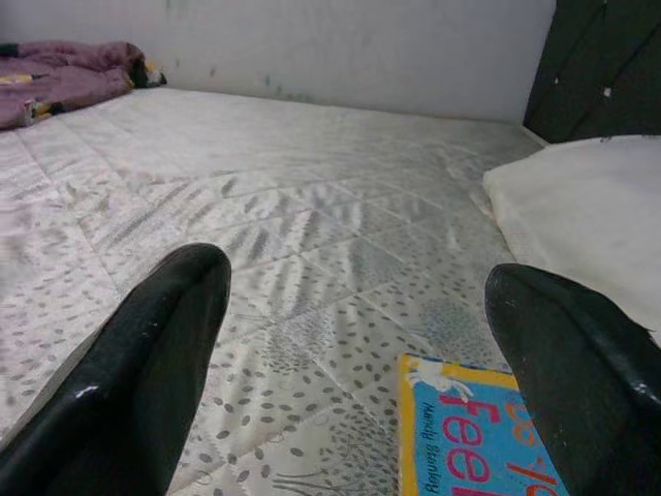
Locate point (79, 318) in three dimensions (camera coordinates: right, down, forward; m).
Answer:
(-0.226, 0.064, 0.373)

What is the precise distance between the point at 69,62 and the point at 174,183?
0.995 meters

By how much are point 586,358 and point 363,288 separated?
387 mm

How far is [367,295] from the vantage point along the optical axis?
1.456 feet

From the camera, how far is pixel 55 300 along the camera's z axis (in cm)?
39.3

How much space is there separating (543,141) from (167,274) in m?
1.285

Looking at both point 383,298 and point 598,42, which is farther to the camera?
point 598,42

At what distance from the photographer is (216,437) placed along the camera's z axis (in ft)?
0.919

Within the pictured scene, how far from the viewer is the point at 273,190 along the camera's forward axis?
0.682 m

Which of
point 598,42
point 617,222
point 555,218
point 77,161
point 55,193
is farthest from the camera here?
point 598,42

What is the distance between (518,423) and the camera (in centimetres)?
31.1

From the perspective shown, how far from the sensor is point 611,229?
0.395 m

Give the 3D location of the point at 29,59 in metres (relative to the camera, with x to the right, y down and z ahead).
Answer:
(-0.974, -0.601, 1.346)

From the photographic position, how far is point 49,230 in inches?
20.03

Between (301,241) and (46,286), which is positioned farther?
(301,241)

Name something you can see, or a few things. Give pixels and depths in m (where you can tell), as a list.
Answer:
- crumpled purple cloth (62, 78): 1.209 m
- pale wall (341, 47)

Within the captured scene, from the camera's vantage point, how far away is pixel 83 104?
108.4cm

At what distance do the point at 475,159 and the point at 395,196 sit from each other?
1.204 feet
